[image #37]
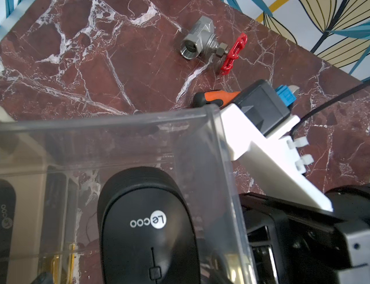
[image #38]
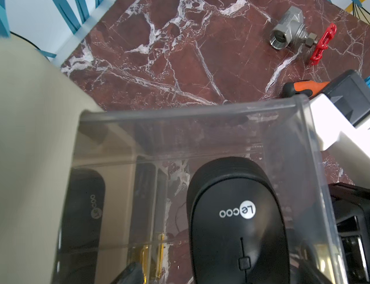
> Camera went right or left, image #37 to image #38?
left
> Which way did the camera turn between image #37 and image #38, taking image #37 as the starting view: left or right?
left
